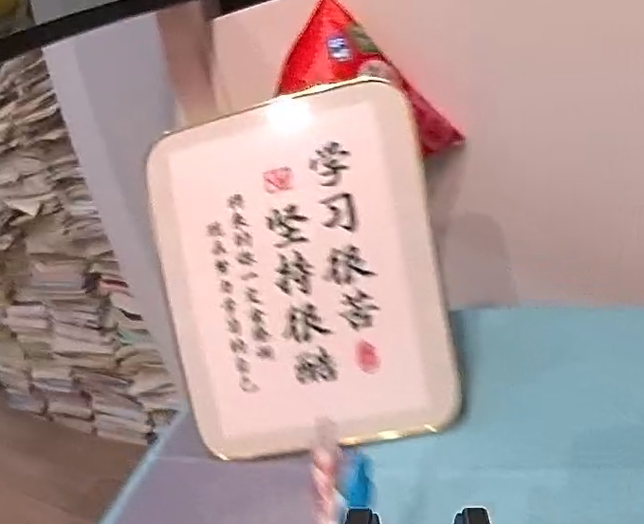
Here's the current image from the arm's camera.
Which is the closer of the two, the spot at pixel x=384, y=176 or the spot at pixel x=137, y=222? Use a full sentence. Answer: In the depth comparison of the spot at pixel x=384, y=176 and the spot at pixel x=137, y=222, the closer one is the spot at pixel x=384, y=176.
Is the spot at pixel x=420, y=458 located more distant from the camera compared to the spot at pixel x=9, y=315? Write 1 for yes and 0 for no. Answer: 0
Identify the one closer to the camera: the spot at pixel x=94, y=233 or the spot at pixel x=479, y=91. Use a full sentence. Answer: Between the spot at pixel x=94, y=233 and the spot at pixel x=479, y=91, the lens is nearest to the spot at pixel x=479, y=91.
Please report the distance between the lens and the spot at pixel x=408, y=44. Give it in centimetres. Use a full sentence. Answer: The distance from the camera to the spot at pixel x=408, y=44 is 58.9cm.
